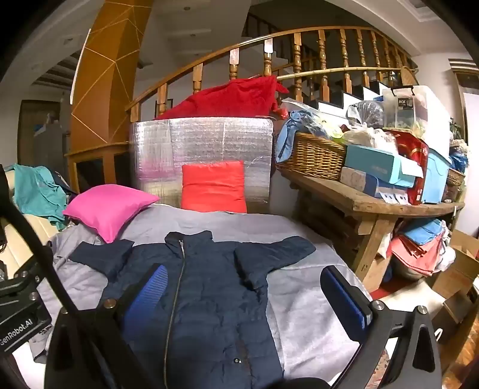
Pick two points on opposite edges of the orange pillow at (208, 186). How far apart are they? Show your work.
Actual size ≈ 39.1 cm
Edges: (183, 186), (244, 186)
Size in the image = 244 - 183 = 61 px
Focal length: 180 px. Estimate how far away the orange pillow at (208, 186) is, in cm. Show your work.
Depth = focal length · actual size / size in the image = 180 · 39.1 / 61 = 115.4 cm
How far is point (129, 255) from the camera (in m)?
0.56
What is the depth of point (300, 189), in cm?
133.9
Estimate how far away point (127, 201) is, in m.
0.74
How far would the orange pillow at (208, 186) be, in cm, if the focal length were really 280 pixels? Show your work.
Depth = focal length · actual size / size in the image = 280 · 39.1 / 61 = 179.5 cm
